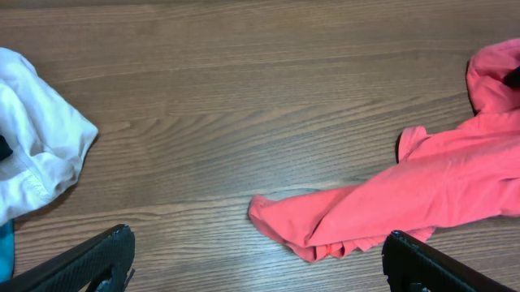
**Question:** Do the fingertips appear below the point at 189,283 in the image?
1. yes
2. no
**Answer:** 2. no

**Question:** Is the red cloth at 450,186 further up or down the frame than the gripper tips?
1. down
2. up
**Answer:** 2. up

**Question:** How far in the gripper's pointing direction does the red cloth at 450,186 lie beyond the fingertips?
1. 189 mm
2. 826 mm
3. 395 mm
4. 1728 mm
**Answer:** 1. 189 mm

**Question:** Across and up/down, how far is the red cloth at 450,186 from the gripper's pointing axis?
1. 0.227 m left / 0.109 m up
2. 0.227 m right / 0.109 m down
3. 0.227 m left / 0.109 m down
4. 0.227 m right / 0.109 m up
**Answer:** 2. 0.227 m right / 0.109 m down

